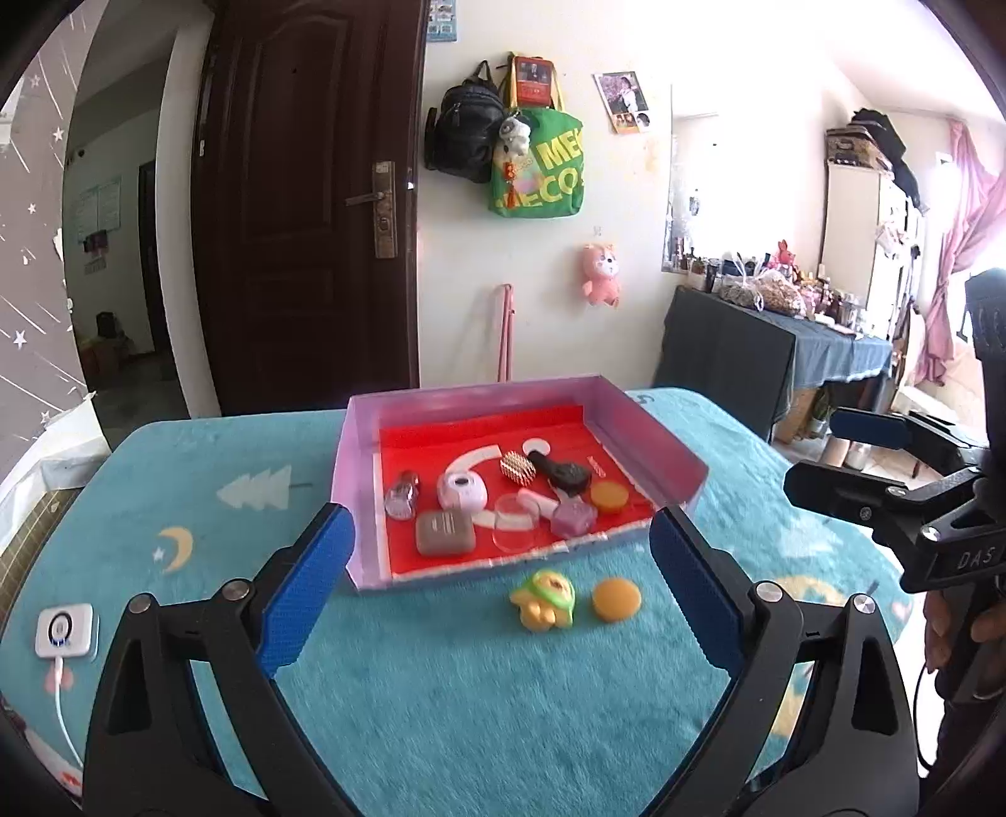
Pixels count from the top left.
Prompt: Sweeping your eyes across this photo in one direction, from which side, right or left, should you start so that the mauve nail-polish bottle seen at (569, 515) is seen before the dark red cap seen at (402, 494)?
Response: right

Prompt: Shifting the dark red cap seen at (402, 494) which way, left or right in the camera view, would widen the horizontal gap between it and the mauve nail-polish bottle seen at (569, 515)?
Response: left

